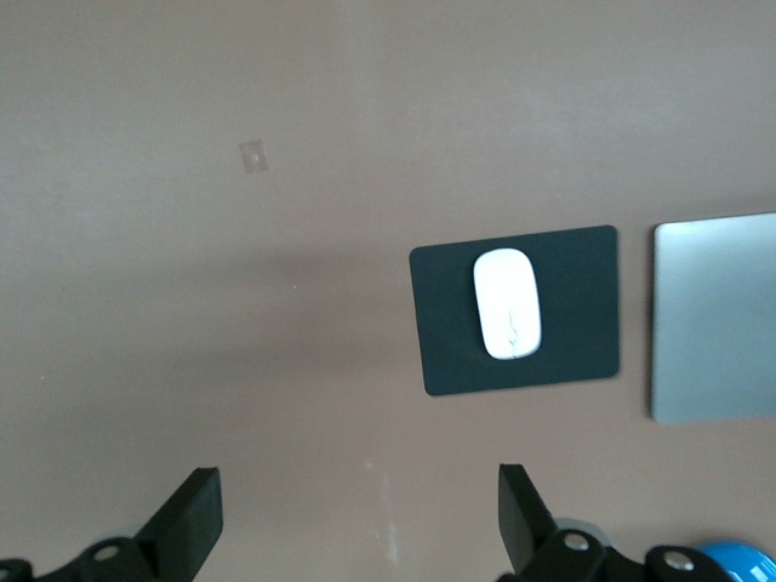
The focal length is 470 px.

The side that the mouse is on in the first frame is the right.
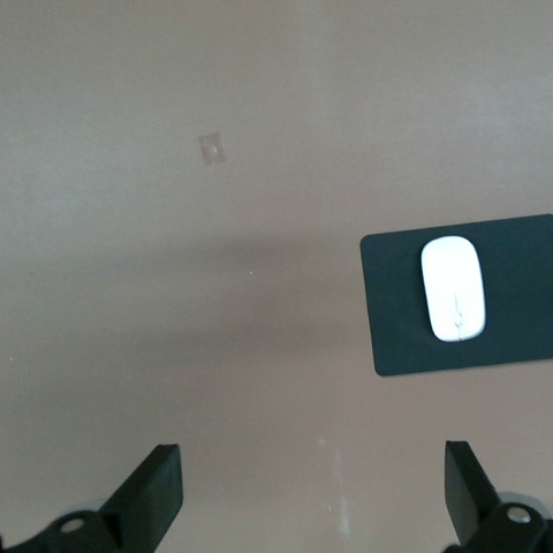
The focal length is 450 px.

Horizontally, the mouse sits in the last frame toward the right.
